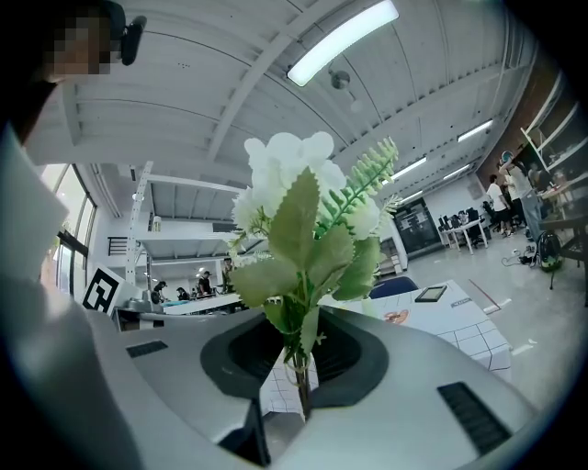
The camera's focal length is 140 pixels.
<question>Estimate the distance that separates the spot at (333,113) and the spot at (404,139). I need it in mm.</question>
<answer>The distance is about 1846mm.</answer>
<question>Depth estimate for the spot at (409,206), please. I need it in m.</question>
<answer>Approximately 4.686m.</answer>
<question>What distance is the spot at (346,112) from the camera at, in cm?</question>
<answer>Close to 156.7cm.</answer>
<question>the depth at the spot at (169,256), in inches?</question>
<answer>Somewhere near 40.3in.</answer>
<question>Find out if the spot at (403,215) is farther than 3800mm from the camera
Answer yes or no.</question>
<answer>yes</answer>
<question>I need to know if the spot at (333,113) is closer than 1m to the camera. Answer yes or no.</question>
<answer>no</answer>
